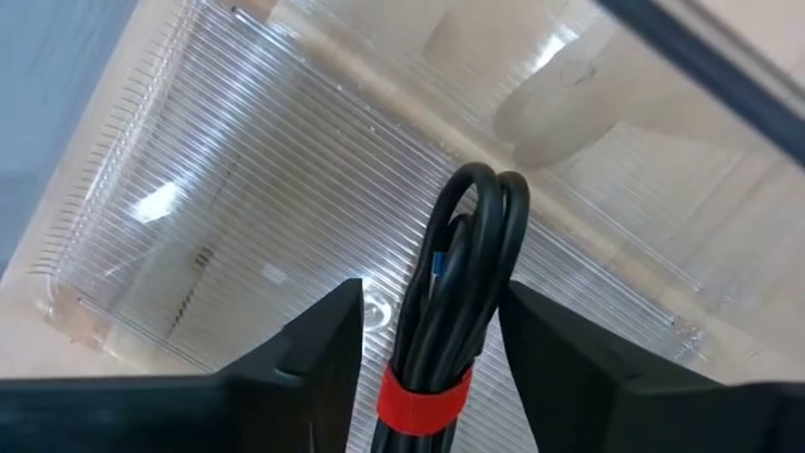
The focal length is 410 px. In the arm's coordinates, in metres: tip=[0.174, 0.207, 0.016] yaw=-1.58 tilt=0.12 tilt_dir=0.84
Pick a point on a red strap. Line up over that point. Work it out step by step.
Red strap: pixel (425, 400)
Where the gripper would land: (442, 300)
Error right in the image ≈ -0.004 m
Error up in the image ≈ -0.023 m
Image right, in the arm's axes = (cos(yaw), sin(yaw)) = (cos(-1.58), sin(-1.58)) = (-0.009, -1.000)
Image up, in the arm's axes = (-sin(yaw), cos(yaw)) = (1.000, -0.009)
Move = error right × image right + error up × image up = -0.004 × (-0.009, -1.000) + (-0.023) × (1.000, -0.009) = (-0.023, 0.004) m
Goal = tip + move = (0.174, 0.207) + (-0.023, 0.004) = (0.151, 0.211) m
Distance to move = √((-0.023)² + 0.004²) = 0.023 m
Lined up already (within 0.02 m)? 0.023 ≥ 0.02, so no
